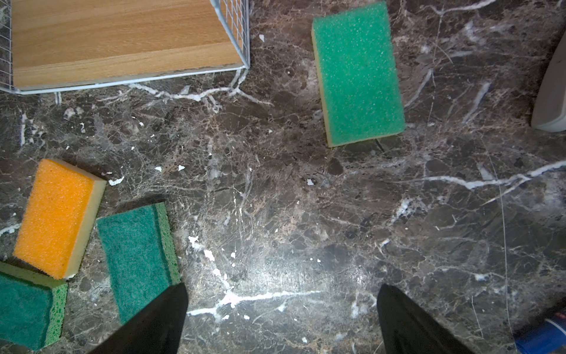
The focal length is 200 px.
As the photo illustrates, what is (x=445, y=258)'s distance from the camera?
0.20 meters

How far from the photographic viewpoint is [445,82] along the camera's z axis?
20.0 cm

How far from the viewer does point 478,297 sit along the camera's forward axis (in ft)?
0.65

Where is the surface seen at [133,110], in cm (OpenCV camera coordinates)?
(-17.8, -8.1, 24.0)

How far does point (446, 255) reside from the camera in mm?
201

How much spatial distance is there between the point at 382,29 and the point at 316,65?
2.56 inches

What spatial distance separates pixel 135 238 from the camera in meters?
0.22

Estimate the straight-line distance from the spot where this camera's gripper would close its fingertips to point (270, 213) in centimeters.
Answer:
12.8

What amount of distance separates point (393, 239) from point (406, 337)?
0.15 meters

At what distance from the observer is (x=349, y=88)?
0.632 ft

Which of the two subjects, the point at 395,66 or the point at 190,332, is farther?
the point at 190,332

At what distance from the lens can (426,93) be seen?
20.2cm

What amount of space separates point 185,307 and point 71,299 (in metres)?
0.28

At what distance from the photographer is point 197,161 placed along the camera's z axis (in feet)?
0.76

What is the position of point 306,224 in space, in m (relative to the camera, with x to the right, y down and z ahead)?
(0.029, 0.044, 0.217)

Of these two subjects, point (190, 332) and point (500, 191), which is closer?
point (500, 191)

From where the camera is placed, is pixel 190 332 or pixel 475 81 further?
pixel 190 332

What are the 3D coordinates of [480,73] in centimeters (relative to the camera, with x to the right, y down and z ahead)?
(19.8, -10.0, 19.6)

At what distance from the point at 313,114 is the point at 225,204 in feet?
0.45

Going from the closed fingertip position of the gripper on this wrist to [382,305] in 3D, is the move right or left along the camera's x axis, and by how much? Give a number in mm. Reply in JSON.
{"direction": "right", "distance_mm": 47}

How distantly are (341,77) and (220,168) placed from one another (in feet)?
0.51

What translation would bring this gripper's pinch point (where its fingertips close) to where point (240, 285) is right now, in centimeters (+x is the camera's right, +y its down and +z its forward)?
(-4.5, 5.9, 13.1)

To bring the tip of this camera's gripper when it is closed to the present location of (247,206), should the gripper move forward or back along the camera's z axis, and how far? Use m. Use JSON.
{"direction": "forward", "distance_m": 0.130}

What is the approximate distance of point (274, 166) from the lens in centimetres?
22.1

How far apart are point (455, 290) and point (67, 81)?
48.2 cm
